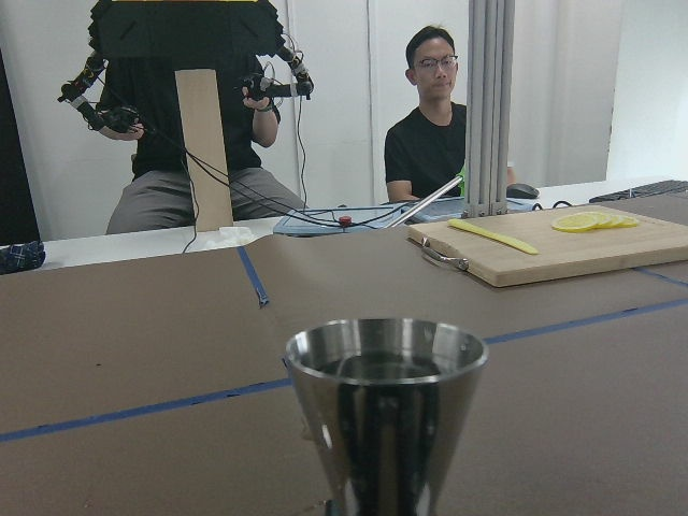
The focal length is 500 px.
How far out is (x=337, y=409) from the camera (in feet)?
0.424

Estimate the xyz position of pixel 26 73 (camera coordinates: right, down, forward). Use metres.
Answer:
(-1.380, -0.812, 2.156)

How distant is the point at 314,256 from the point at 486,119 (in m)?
0.341

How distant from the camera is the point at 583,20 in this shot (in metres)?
2.411

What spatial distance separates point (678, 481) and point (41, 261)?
1.147m

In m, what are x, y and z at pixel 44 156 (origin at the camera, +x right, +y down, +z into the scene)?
(-1.359, -0.473, 2.260)

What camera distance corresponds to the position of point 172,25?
115.8cm

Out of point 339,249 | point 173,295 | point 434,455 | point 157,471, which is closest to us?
point 434,455

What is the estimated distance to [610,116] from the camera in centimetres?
238.3

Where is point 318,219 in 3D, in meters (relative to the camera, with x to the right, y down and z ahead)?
(-0.062, -0.099, 1.207)

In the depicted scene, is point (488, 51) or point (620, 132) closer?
point (488, 51)

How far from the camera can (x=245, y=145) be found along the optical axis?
169.8 centimetres

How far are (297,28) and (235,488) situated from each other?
2.555m

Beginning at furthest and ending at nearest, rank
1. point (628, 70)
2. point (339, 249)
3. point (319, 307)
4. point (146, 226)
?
point (628, 70)
point (146, 226)
point (339, 249)
point (319, 307)

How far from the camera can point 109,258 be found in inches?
43.06

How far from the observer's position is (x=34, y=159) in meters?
2.249

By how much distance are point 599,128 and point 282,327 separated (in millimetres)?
2488

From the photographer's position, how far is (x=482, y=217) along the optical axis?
0.748 metres

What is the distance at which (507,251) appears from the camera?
57.7cm

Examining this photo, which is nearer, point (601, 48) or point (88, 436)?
point (88, 436)

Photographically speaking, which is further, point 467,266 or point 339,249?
point 339,249

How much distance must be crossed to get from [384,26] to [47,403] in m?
2.652

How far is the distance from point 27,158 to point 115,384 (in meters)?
2.317
